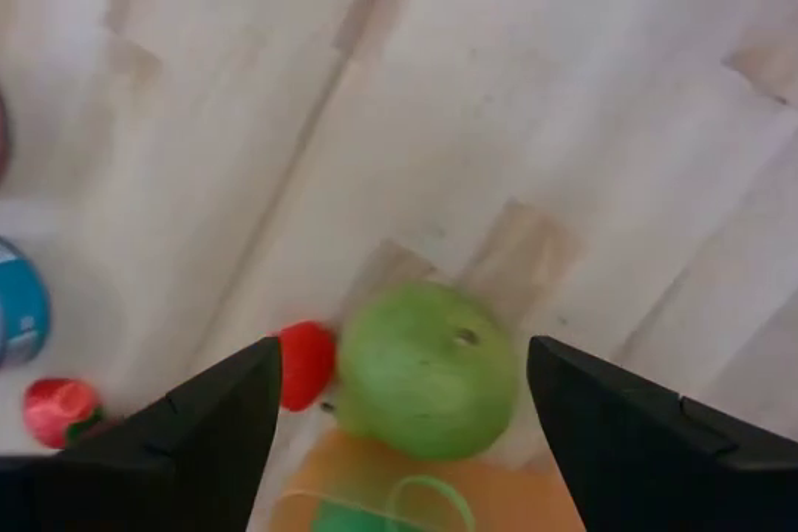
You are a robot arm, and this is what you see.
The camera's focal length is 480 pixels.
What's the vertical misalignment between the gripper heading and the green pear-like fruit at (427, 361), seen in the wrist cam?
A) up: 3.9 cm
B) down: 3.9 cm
B
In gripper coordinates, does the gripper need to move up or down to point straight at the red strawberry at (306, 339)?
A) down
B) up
A
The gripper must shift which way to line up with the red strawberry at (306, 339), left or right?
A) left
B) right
A
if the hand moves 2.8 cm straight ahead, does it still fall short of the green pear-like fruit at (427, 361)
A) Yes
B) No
A
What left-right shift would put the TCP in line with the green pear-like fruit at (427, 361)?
right: 1.4 cm
